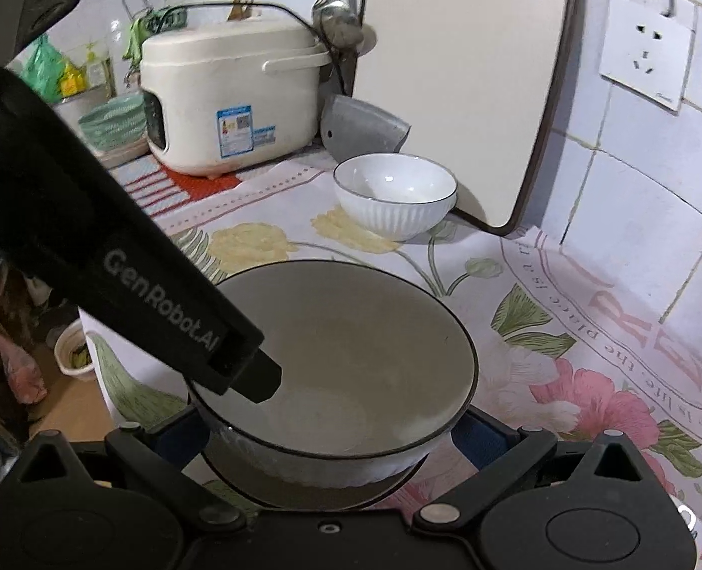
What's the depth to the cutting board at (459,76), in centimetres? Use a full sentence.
The distance between the lens and the cutting board at (459,76) is 35.0 centimetres.
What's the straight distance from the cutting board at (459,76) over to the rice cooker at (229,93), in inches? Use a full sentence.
Between the cutting board at (459,76) and the rice cooker at (229,93), the distance is 10.5 inches.
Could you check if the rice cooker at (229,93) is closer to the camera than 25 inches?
yep
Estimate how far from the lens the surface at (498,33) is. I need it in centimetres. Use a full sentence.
From where the picture was taken, the surface at (498,33) is about 29.5 centimetres away.
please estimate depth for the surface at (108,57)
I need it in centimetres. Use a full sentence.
From where the picture was taken, the surface at (108,57) is about 115.4 centimetres away.
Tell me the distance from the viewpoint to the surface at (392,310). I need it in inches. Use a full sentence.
Seen from the camera, the surface at (392,310) lies at a depth of 6.9 inches.
